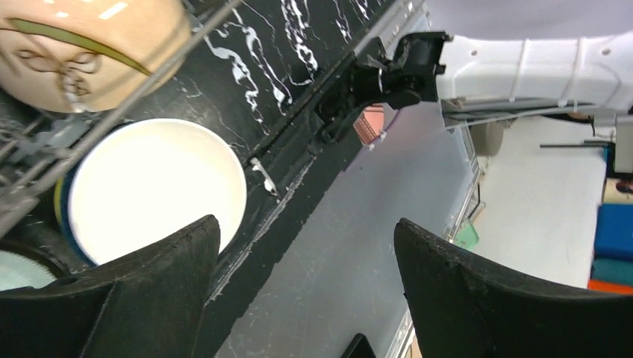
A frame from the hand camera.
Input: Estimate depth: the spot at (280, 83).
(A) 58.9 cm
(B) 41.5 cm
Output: B
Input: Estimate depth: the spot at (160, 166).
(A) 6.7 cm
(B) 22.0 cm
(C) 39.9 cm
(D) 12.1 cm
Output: B
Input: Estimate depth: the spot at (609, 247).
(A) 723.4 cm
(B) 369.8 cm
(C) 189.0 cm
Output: C
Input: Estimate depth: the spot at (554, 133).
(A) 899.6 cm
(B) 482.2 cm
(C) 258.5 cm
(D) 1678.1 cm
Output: C
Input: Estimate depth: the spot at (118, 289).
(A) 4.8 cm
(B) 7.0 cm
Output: B
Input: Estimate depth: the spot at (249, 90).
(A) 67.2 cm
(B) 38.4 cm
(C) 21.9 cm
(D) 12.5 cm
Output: B
